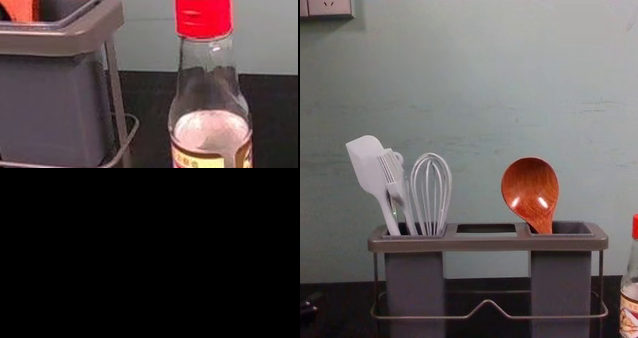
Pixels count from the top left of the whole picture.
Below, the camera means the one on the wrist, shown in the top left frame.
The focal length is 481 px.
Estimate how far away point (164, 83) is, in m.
0.521
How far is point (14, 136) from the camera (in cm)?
27.1
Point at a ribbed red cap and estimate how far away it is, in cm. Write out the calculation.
Pixel: (202, 9)
Opposite edges: (175, 11), (231, 8)
Size in the image = √((231 - 175)² + (11 - 8)²) = 56 px
Real size ≈ 2.8 cm
Distance = focal length × real size / size in the image = 481 × 2.8 / 56 = 24.1 cm
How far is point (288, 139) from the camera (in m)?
0.411
